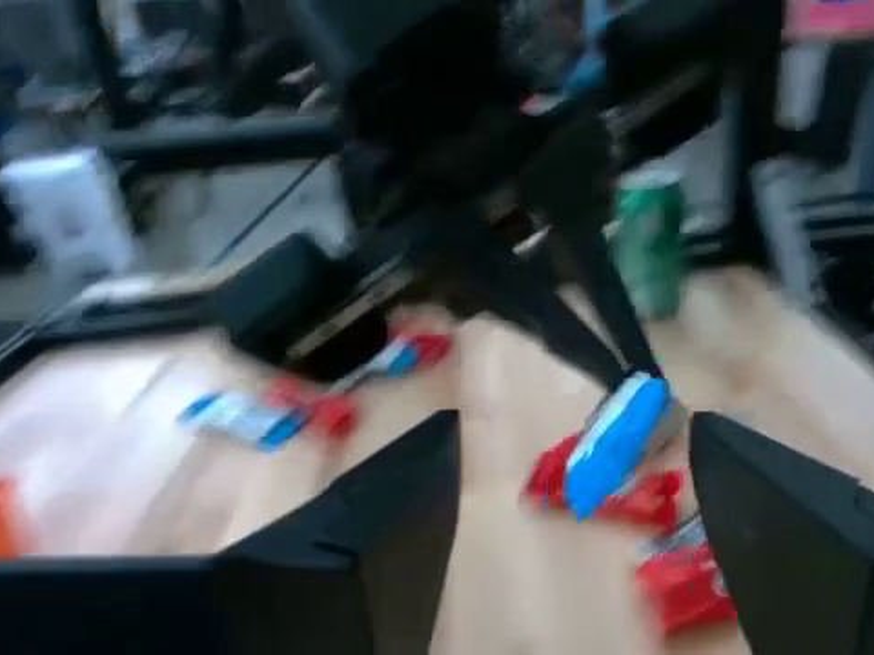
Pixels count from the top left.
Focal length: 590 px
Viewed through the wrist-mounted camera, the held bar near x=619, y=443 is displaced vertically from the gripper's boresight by 0.025 m down.
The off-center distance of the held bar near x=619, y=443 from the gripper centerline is 0.015 m right.
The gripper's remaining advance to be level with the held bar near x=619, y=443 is 0.040 m.
